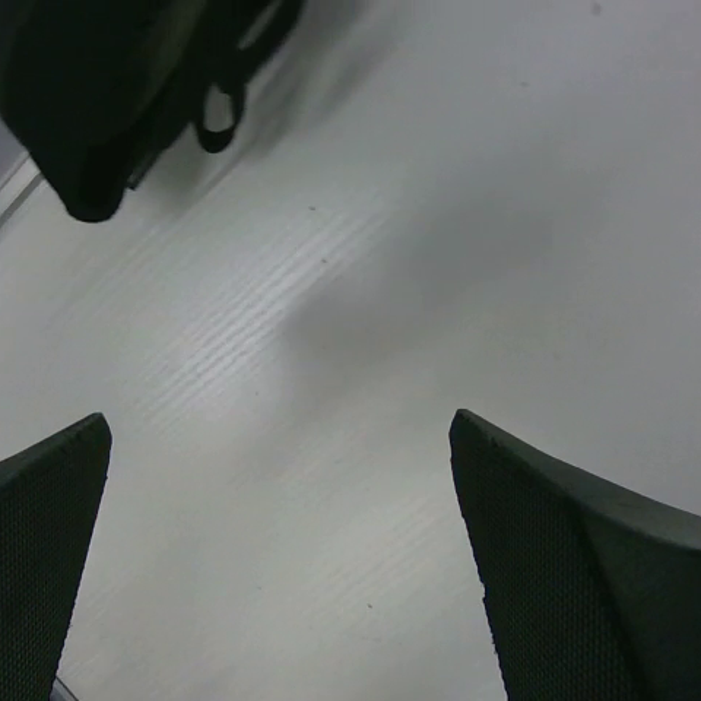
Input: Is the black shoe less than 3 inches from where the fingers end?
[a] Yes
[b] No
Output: b
